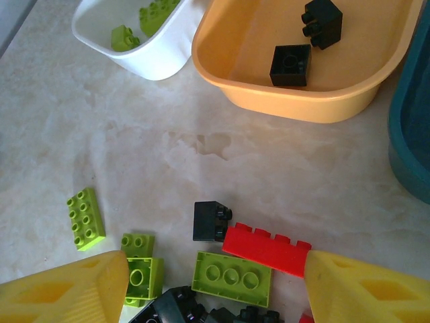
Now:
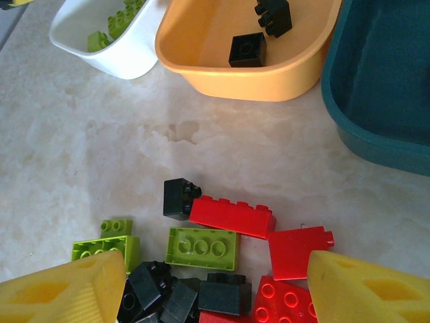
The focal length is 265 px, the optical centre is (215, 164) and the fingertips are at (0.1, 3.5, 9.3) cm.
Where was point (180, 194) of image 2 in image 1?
[212, 219]
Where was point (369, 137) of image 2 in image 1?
out of view
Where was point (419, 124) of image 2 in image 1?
out of view
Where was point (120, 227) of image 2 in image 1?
[142, 243]
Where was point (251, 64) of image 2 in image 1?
[295, 81]
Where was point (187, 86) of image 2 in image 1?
[219, 94]
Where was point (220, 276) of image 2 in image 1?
[253, 312]
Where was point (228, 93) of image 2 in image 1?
[265, 109]
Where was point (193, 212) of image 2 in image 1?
[226, 242]
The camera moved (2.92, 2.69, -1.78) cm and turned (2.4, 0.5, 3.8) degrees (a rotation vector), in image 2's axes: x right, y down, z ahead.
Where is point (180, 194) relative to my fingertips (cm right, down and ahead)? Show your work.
In image 1: (212, 219)
Lens distortion: small
With the camera's turn undone = (212, 219) rotated by (-2.4, -0.5, -3.8) degrees = (214, 231)
Shift in y = 231 − 194 = 37 px
Pixels from centre = 231 − 164 = 67 px
Depth = (focal length × move down − pixels from centre × move ahead) ÷ shift = (265 × 2.69 − 67 × (-1.78)) ÷ 37 = (712.85 − (-119.26)) ÷ 37 = 832.11 ÷ 37 = 22.5 cm
Right of the camera = (x − centre x) × depth ÷ focal length = (180 − 215) × 22.5 ÷ 265 = -3.0 cm
Down from the camera = (y − centre y) × depth ÷ focal length = (194 − 164) × 22.5 ÷ 265 = 2.5 cm
From the fingertips = (right, down, depth) − fingertips = (-3.0, 2.5, 22.5) − (0.1, 3.5, 9.3) = (-3.1, -1.0, 13.2) cm
Would the fingertips close on that exact spot? no
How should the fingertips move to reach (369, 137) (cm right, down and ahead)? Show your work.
In image 1: out of view, so can't triangulate
Depth by eye ≈ 15.1 cm
Right of the camera = (x − centre x) × depth ÷ focal length = (369 − 215) × 15.1 ÷ 265 = 8.8 cm
Down from the camera = (y − centre y) × depth ÷ focal length = (137 − 164) × 15.1 ÷ 265 = -1.5 cm
From the fingertips = (right, down, depth) − fingertips = (8.8, -1.5, 15.1) − (0.1, 3.5, 9.3) = (8.7, -5.0, 5.8) cm
Would the fingertips close on that exact spot? no
